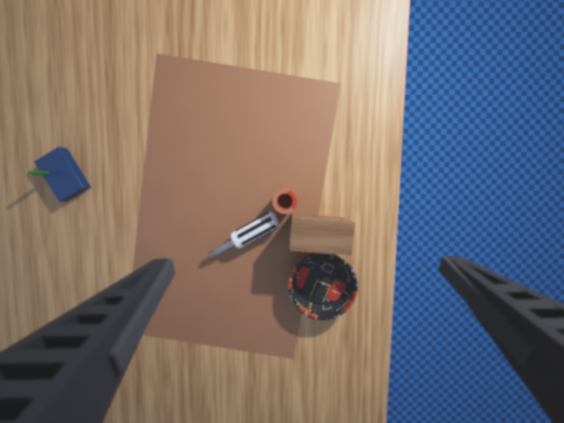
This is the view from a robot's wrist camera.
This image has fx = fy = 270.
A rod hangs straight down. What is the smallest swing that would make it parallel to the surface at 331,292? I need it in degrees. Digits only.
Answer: 90
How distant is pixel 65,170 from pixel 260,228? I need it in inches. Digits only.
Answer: 11
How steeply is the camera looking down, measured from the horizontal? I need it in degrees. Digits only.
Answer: 85
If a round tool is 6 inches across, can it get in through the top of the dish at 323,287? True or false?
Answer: false
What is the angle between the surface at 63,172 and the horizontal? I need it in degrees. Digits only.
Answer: 0
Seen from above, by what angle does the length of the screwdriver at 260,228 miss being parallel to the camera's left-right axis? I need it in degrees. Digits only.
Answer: 29
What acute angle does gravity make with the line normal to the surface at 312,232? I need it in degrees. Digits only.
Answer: 0
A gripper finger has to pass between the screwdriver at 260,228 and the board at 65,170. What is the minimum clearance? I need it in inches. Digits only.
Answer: 7
